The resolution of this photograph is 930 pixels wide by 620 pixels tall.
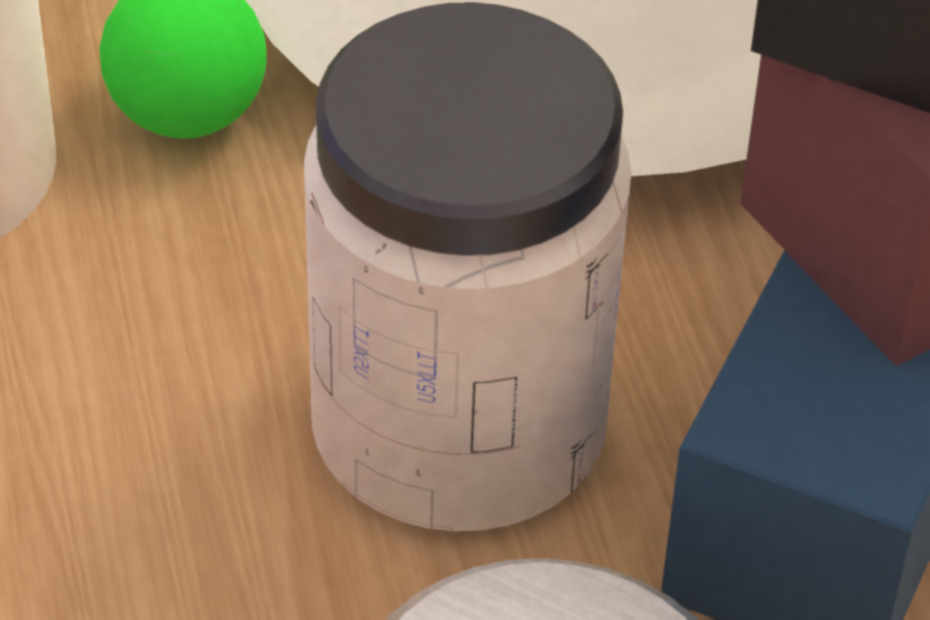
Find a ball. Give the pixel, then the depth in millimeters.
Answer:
(182, 63), 696 millimeters

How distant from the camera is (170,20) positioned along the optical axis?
2.286ft

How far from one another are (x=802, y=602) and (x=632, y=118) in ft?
0.532

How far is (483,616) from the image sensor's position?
1.925ft

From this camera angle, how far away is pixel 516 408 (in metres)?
0.607

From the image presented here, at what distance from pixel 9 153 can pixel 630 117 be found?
6.28 inches

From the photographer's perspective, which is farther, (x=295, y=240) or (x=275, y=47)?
(x=275, y=47)

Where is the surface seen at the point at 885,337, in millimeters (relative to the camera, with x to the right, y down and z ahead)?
(91, 6, 606)

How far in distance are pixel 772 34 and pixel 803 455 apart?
0.089 metres

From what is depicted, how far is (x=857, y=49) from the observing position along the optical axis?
0.573m

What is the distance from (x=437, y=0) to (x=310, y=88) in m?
0.046

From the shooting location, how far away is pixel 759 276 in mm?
700

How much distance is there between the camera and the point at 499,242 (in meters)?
0.570

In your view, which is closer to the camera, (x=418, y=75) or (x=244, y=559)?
(x=418, y=75)

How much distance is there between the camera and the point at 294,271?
2.288 feet

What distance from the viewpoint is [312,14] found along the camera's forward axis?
740mm

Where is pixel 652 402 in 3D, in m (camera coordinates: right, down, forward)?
(0.045, 0.022, 0.672)

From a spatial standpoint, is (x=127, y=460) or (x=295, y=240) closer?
(x=127, y=460)
